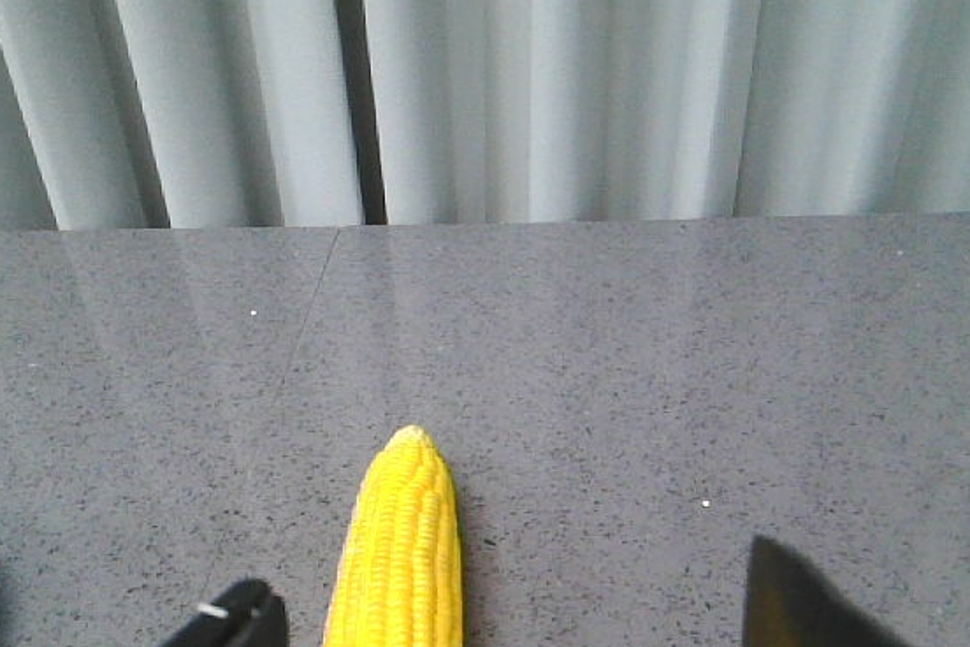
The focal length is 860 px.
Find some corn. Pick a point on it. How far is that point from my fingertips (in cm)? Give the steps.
Where the fingertips would meet: at (526, 635), depth ≈ 11.7 cm
Corn: at (392, 612), depth ≈ 30.4 cm
Forward = object depth - fingertip depth = 30.4 - 11.7 = 18.7 cm
Right of the fingertips ≈ -4.2 cm
Down from the fingertips ≈ 4.3 cm
Total distance = sqrt(forward^2 + right^2 + down^2) = sqrt(18.7^2 + (-4.2)^2 + 4.3^2) = 19.6 cm
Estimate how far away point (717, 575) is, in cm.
37.6
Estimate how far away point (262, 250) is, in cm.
65.3
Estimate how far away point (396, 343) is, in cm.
54.1
